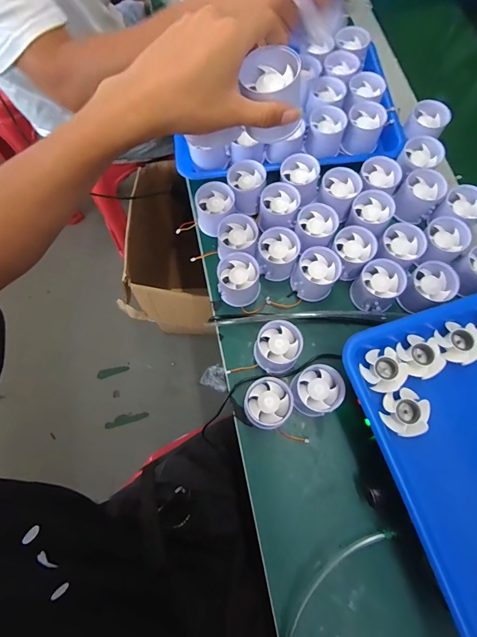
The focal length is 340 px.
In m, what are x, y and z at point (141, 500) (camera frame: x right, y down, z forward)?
(-0.147, 0.276, 0.518)

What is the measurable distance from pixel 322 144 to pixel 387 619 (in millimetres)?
584

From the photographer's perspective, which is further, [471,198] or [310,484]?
[471,198]

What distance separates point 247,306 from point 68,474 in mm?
956

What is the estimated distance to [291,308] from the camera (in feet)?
1.493

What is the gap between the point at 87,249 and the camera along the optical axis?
138.1cm

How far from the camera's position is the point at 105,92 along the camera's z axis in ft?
0.827

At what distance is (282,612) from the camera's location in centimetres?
35.4

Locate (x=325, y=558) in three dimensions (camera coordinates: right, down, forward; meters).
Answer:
(0.093, 0.255, 0.361)

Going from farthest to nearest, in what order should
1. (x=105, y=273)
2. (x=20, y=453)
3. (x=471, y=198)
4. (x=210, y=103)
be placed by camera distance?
(x=105, y=273), (x=20, y=453), (x=471, y=198), (x=210, y=103)

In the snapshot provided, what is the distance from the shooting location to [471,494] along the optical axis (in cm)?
35.2

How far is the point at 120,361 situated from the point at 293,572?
95.4cm

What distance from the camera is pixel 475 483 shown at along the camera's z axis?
1.160 feet

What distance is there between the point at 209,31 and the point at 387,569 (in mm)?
513

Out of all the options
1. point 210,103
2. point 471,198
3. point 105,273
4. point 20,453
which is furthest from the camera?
point 105,273

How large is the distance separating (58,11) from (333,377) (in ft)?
1.955

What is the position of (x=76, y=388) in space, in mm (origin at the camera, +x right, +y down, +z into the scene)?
(-547, 237, 1148)

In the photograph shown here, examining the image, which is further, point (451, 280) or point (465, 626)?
point (451, 280)

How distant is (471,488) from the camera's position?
355 mm

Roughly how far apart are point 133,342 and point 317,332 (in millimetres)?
889

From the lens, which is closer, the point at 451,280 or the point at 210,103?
the point at 210,103

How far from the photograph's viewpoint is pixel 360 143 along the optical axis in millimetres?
507

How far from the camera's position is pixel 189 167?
51.3cm
